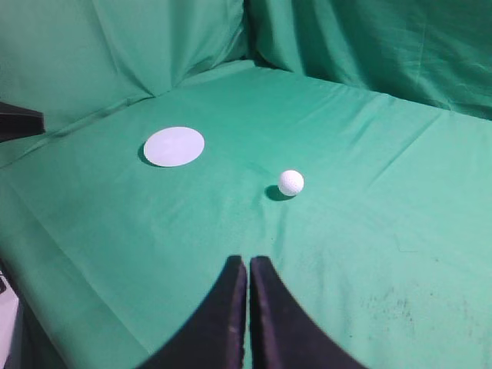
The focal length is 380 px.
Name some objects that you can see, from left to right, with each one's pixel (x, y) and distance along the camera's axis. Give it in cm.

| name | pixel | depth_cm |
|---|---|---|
| white round plate | [178, 146] | 75.8 |
| white ball | [290, 182] | 58.2 |

